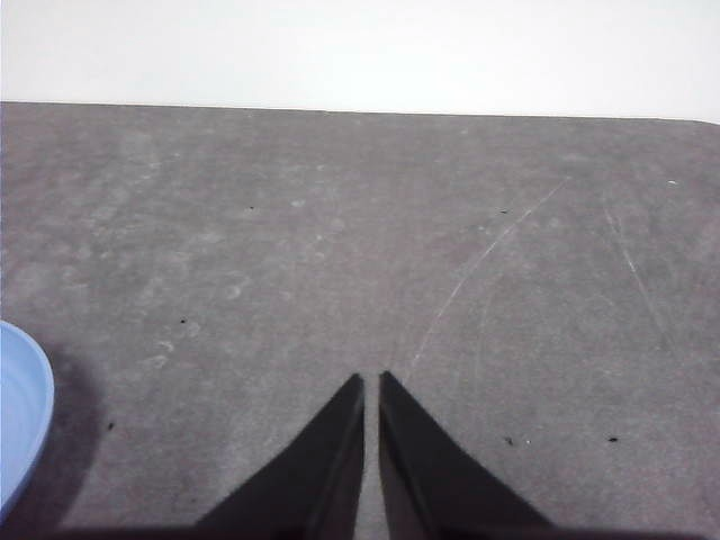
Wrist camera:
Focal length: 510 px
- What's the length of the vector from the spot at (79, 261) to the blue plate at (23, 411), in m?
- about 0.151 m
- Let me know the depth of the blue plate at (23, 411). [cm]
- about 24.5 cm
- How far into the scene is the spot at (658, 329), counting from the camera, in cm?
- about 33.3 cm
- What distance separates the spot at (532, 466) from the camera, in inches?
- about 9.6 in
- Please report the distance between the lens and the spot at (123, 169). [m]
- about 0.508 m
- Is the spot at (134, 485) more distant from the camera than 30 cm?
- no
